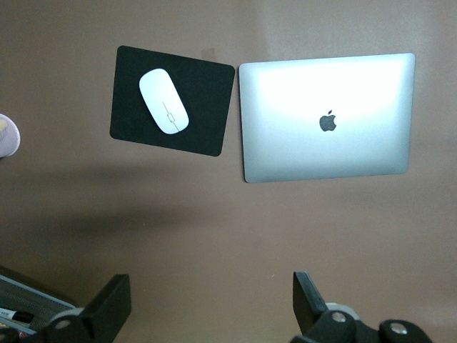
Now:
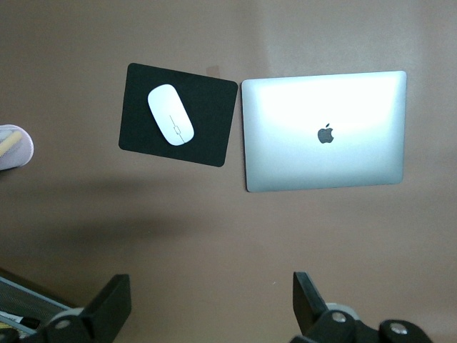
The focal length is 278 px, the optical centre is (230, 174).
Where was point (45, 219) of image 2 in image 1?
[35, 211]
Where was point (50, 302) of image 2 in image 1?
[43, 296]
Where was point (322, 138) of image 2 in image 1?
[324, 126]
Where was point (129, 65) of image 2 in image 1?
[119, 48]
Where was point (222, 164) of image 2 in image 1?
[219, 154]
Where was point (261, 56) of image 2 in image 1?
[260, 38]
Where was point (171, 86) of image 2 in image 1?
[164, 70]
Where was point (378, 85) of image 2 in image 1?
[384, 69]
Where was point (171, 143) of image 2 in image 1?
[164, 131]
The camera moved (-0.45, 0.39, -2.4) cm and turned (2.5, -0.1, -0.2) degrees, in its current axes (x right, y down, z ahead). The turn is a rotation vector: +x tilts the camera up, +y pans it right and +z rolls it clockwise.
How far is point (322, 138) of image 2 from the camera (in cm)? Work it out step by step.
In image 1: (324, 126)
Lens distortion: small
Without the rotation = (324, 126) rotated by (-2.5, 0.1, 0.2) degrees = (324, 139)
Parallax in x = 324 − 322 = 2 px, too small to triangulate
Depth ≈ 52.0 cm
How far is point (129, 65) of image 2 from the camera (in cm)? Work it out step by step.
In image 1: (119, 48)
Lens distortion: small
Without the rotation = (119, 48) rotated by (-2.5, 0.1, 0.2) degrees = (122, 62)
Parallax in x = 122 − 129 = -7 px, too small to triangulate
Depth ≈ 50.4 cm
